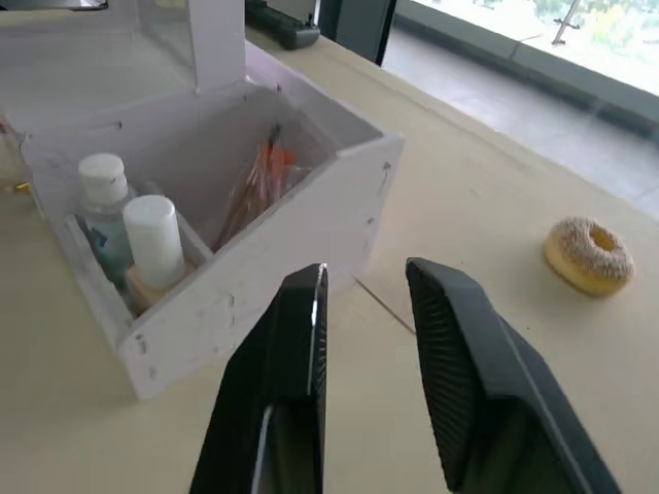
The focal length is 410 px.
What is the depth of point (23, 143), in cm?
22.1
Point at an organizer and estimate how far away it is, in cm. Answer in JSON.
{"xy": [157, 86], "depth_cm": 28.0}
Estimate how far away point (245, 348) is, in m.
0.069
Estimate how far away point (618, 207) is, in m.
0.508
